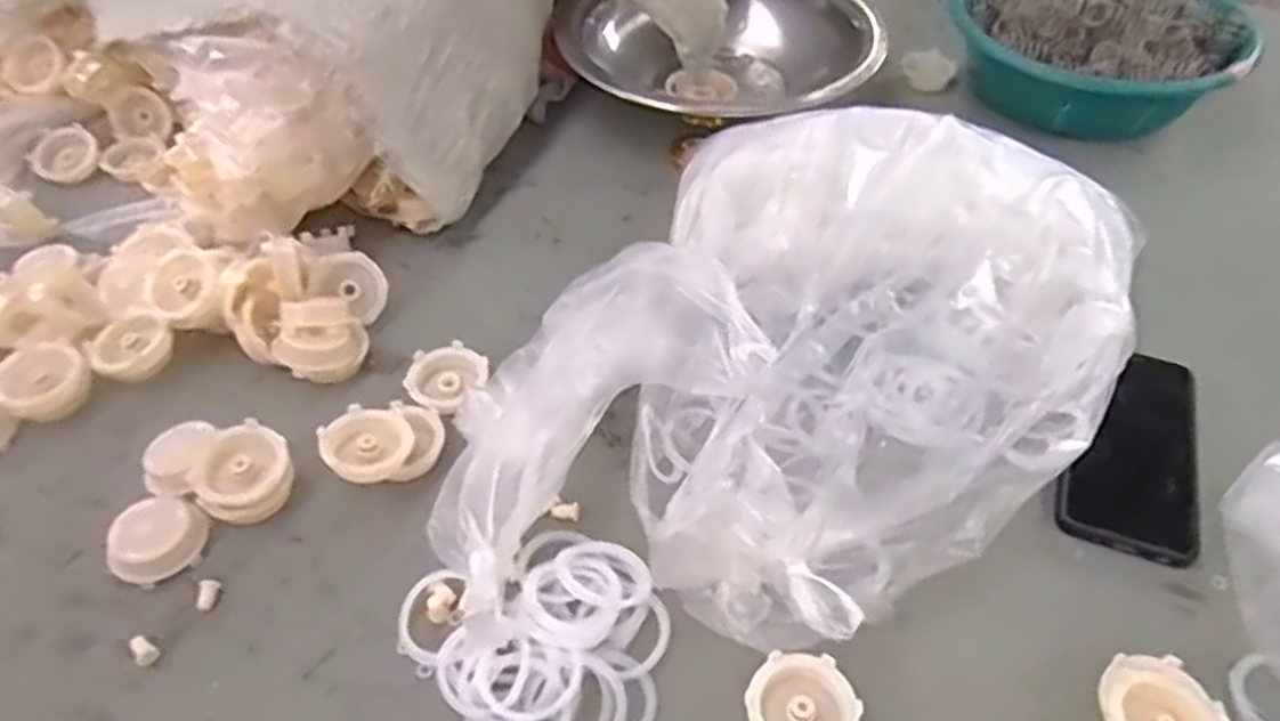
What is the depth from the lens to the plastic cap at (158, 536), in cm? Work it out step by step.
Edges: (106, 539), (208, 539)
Physical span parallel to the image plane ≈ 5.9 cm
Span in the image = 208 − 106 = 102 px
Focal length ≈ 860 px
Distance = focal length × physical span ÷ span in the image = 860 × 5.9 ÷ 102 = 49.7 cm
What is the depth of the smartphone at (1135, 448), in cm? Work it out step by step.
Edges: (1137, 353), (1138, 557)
Physical span parallel to the image plane ≈ 13.0 cm
Span in the image = √((1138 − 1137)² + (557 − 353)²) = 204 px
Distance = focal length × physical span ÷ span in the image = 860 × 13.0 ÷ 204 = 54.8 cm
